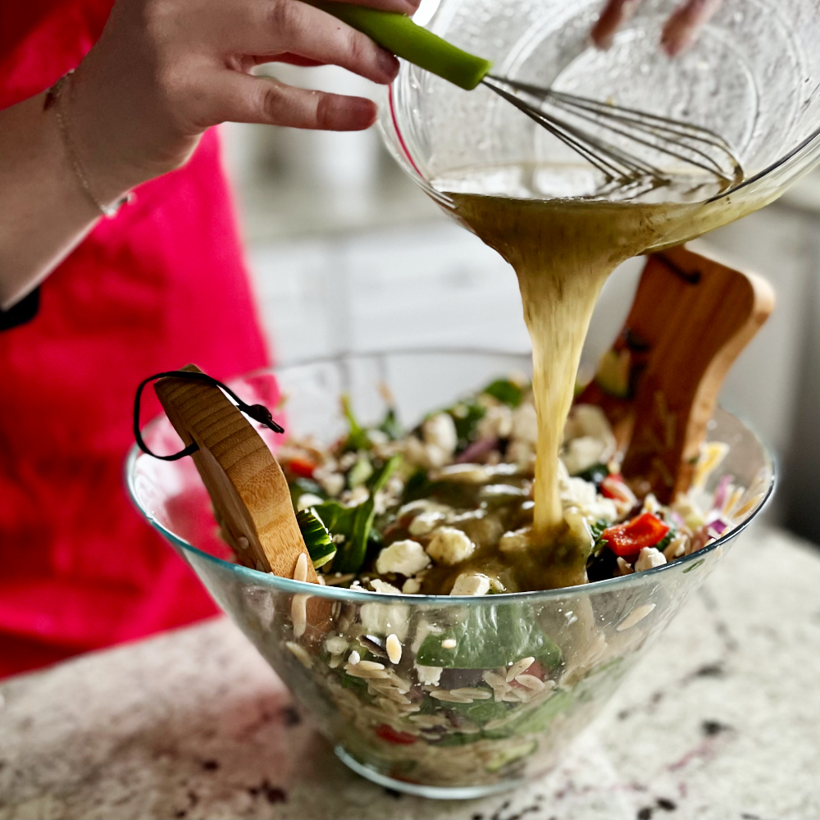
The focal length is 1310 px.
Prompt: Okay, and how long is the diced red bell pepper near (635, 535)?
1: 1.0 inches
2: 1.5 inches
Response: 1: 1.0 inches

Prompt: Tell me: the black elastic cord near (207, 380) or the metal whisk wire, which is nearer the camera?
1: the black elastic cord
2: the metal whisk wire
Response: 1: the black elastic cord

